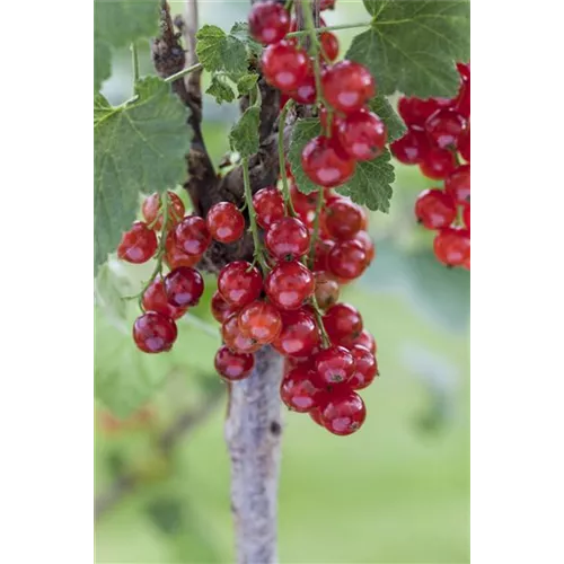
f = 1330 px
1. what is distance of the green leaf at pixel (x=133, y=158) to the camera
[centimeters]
26.7
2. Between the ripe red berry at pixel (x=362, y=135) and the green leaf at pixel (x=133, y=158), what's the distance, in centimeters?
5.0
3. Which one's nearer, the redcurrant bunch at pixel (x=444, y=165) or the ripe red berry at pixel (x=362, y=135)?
ripe red berry
